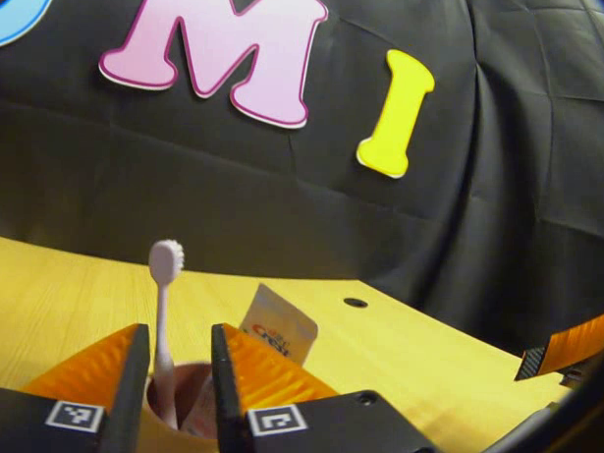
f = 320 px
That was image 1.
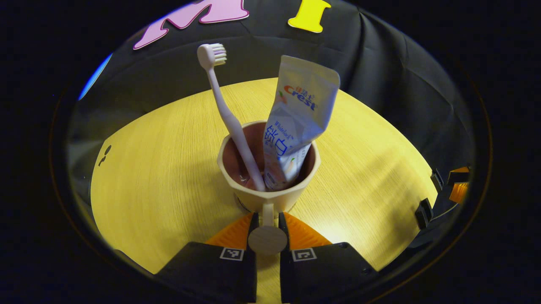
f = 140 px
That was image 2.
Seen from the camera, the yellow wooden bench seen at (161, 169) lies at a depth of 19 centimeters.
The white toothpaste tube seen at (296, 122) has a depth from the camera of 8 centimeters.
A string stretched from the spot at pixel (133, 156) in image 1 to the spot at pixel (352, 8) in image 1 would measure 54 centimeters.
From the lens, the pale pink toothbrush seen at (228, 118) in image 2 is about 10 centimeters away.
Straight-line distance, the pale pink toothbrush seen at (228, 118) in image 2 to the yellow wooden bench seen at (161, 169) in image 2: 21 centimeters.
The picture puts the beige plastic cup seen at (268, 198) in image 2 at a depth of 9 centimeters.
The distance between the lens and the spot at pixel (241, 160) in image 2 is 13 centimeters.
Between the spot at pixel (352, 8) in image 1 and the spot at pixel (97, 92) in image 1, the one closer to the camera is the spot at pixel (97, 92) in image 1.
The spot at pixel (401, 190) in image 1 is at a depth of 72 centimeters.
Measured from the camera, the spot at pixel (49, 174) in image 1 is 33 centimeters away.
